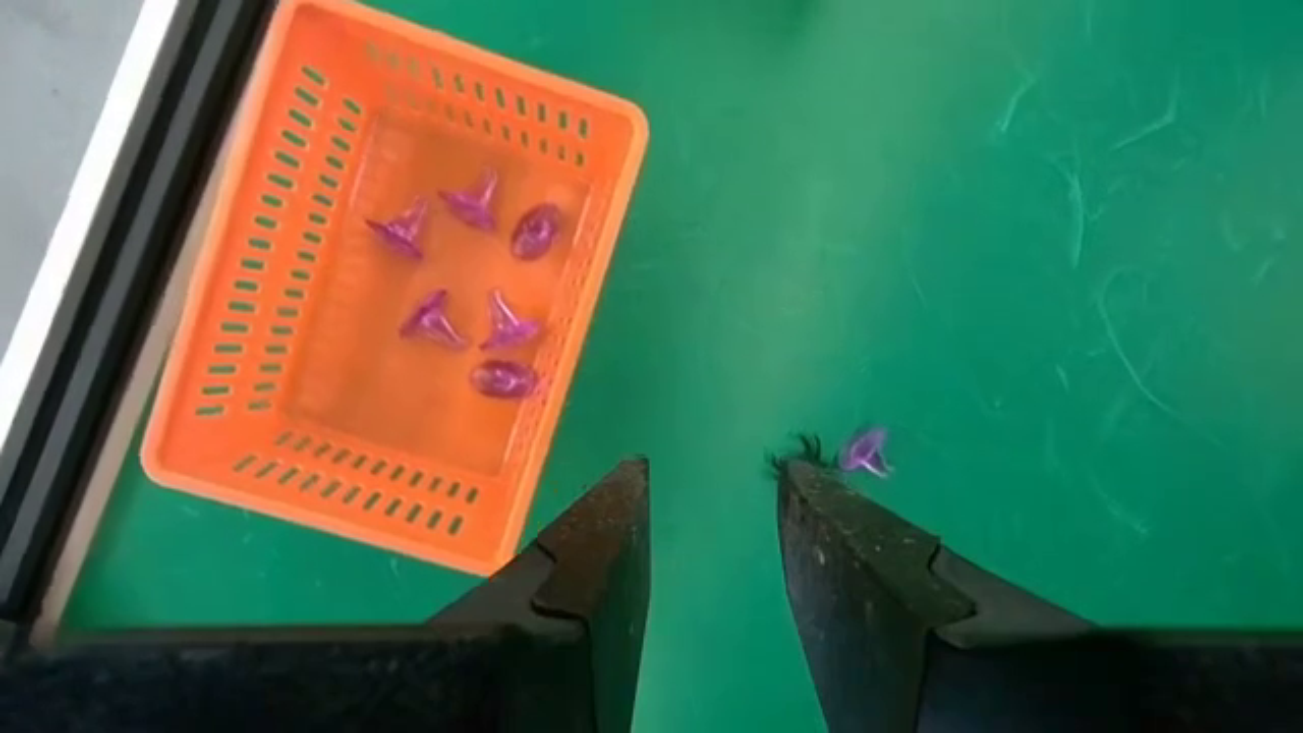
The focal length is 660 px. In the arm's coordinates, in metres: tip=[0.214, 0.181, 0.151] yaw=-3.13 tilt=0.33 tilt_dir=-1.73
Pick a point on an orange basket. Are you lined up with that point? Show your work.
Orange basket: at (322, 424)
Spot straight below the gripper: (662, 413)
Error right in the image ≈ -0.128 m
Error up in the image ≈ -0.003 m
Image right, in the arm's axes = (cos(yaw), sin(yaw)) = (cos(-3.13), sin(-3.13)) = (-1.000, -0.012)
Image up, in the arm's axes = (-sin(yaw), cos(yaw)) = (0.012, -1.000)
Move = error right × image right + error up × image up = -0.128 × (-1.000, -0.012) + (-0.003) × (0.012, -1.000) = (0.128, 0.005) m
Goal = tip + move = (0.214, 0.181) + (0.128, 0.005) = (0.342, 0.186) m
Distance to move = √(0.128² + 0.005²) = 0.128 m
Lined up (within 0.02 m)? 0.128 ≥ 0.02, so no
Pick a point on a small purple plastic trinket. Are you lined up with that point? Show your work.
Small purple plastic trinket: at (540, 222)
Spot straight below the gripper: (662, 413)
Error right in the image ≈ -0.046 m
Error up in the image ≈ 0.073 m
Image right, in the arm's axes = (cos(yaw), sin(yaw)) = (cos(-3.13), sin(-3.13)) = (-1.000, -0.012)
Image up, in the arm's axes = (-sin(yaw), cos(yaw)) = (0.012, -1.000)
Move = error right × image right + error up × image up = -0.046 × (-1.000, -0.012) + 0.073 × (0.012, -1.000) = (0.047, -0.072) m
Goal = tip + move = (0.214, 0.181) + (0.047, -0.072) = (0.261, 0.109) m
Distance to move = √(0.047² + (-0.072)²) = 0.086 m
Lined up (within 0.02 m)? 0.086 ≥ 0.02, so no
